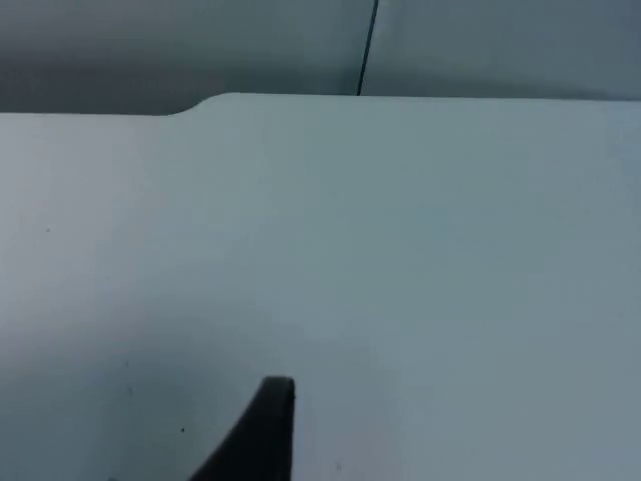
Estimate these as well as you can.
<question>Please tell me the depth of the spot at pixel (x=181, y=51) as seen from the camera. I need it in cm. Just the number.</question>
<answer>55.7</answer>
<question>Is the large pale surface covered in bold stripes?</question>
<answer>No, it's plain with a few specks.</answer>
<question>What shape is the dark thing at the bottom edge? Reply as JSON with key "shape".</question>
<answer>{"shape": "tapered wedge"}</answer>
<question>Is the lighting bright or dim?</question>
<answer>Fairly dim, with a cool tint.</answer>
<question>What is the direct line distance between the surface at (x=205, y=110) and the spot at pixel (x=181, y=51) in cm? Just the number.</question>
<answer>5.7</answer>
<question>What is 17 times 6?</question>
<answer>17 times 6 is 102.</answer>
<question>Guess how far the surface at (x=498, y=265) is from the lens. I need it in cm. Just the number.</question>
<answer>49.2</answer>
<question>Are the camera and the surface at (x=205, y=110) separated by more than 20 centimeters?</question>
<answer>Yes.</answer>
